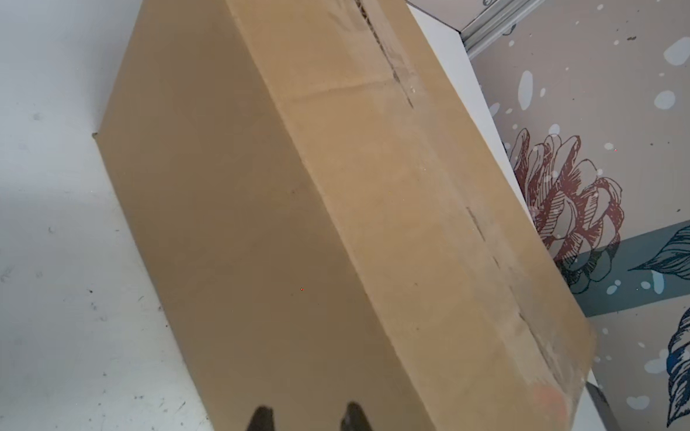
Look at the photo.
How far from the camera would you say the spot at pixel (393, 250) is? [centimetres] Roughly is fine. 15 centimetres.
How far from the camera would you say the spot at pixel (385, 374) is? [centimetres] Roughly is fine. 14 centimetres.
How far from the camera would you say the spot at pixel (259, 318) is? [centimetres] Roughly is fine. 17 centimetres.
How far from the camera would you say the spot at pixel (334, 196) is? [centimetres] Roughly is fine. 14 centimetres.
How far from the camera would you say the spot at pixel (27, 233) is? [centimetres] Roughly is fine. 20 centimetres.
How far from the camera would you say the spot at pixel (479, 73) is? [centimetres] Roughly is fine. 80 centimetres.
